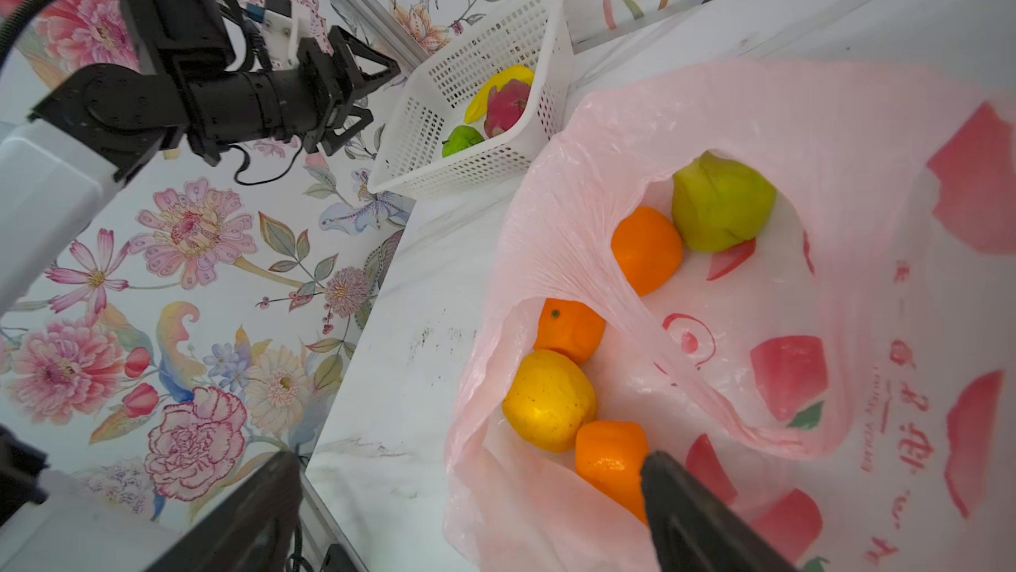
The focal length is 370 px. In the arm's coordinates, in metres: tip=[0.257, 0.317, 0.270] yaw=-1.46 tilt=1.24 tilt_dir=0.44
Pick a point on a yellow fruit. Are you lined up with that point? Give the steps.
Yellow fruit: at (548, 406)
Going straight down, the gripper lands at: (735, 534)
Offset right in the image ≈ -0.089 m
Offset up in the image ≈ 0.080 m
Image right, in the arm's axes = (cos(yaw), sin(yaw)) = (cos(-1.46), sin(-1.46)) = (0.111, -0.994)
Image up, in the arm's axes = (-sin(yaw), cos(yaw)) = (0.994, 0.111)
Move = offset right × image right + offset up × image up = -0.089 × (0.111, -0.994) + 0.080 × (0.994, 0.111) = (0.070, 0.097) m
Goal = tip + move = (0.257, 0.317) + (0.070, 0.097) = (0.327, 0.414) m
Distance to move = √(0.070² + 0.097²) = 0.120 m
Lined up (within 0.02 m)? 0.120 ≥ 0.02, so no
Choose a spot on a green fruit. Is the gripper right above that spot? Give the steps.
Green fruit: at (723, 196)
Going straight down, the gripper lands at: (735, 534)
Offset right in the image ≈ 0.079 m, ignoring height (the point only appears left of the landing spot because of the viewpoint)
Offset up in the image ≈ 0.193 m
Image right, in the arm's axes = (cos(yaw), sin(yaw)) = (cos(-1.46), sin(-1.46)) = (0.111, -0.994)
Image up, in the arm's axes = (-sin(yaw), cos(yaw)) = (0.994, 0.111)
Move = offset right × image right + offset up × image up = 0.079 × (0.111, -0.994) + 0.193 × (0.994, 0.111) = (0.201, -0.057) m
Goal = tip + move = (0.257, 0.317) + (0.201, -0.057) = (0.458, 0.260) m
Distance to move = √(0.201² + (-0.057)²) = 0.209 m
Lined up (within 0.02 m)? 0.209 ≥ 0.02, so no
